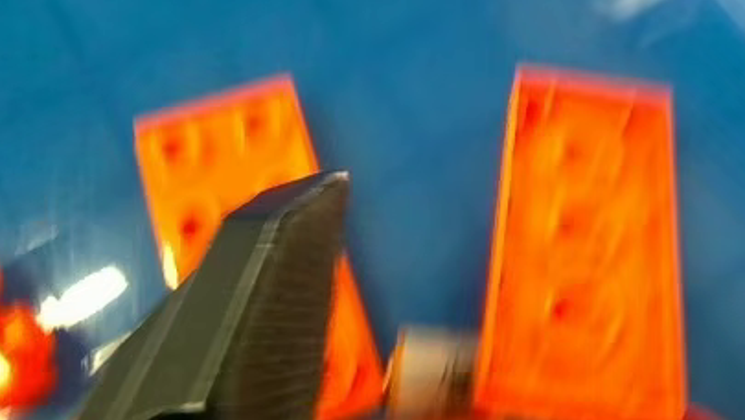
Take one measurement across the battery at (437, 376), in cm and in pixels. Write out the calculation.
True span ≈ 1.4 cm
Opposite edges: (388, 371), (470, 380)
Span in the image = √((470 - 388)² + (380 - 371)²) = 82 px
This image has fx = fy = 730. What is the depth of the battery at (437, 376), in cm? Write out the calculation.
Depth = focal length × true span / span in the image = 730 × 1.4 / 82 = 12.5 cm
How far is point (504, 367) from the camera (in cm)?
12.0
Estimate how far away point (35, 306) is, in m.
0.13
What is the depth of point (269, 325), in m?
0.07
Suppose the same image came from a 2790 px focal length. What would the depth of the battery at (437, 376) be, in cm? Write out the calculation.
Depth = focal length × true span / span in the image = 2790 × 1.4 / 82 = 47.6 cm
